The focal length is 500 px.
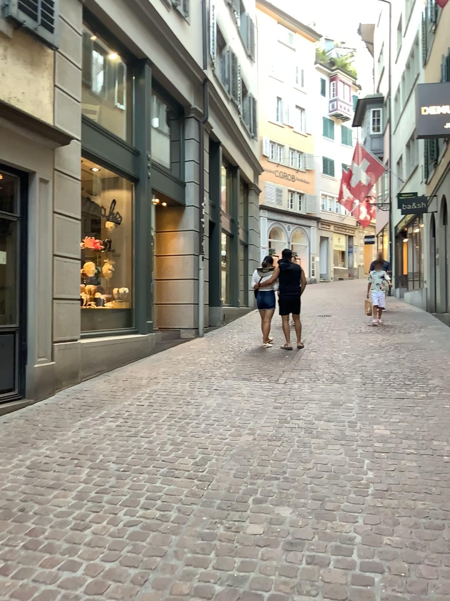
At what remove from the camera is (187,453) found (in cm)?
359

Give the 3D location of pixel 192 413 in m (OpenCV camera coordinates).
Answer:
(-0.29, 1.08, 4.54)

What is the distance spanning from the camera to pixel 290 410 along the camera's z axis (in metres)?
4.56

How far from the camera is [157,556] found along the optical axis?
2316 millimetres

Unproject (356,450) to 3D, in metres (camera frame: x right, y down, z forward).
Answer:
(0.94, 1.11, 3.54)

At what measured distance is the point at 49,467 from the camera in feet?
11.0

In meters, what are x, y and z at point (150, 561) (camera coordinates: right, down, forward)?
(-0.34, 1.22, 2.28)

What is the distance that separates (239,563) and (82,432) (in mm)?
2175

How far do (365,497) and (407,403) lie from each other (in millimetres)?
2055

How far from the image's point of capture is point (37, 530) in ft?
8.36

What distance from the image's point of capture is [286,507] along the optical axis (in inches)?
108

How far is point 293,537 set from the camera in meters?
2.43

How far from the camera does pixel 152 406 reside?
15.6 ft

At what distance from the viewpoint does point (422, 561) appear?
2230 millimetres
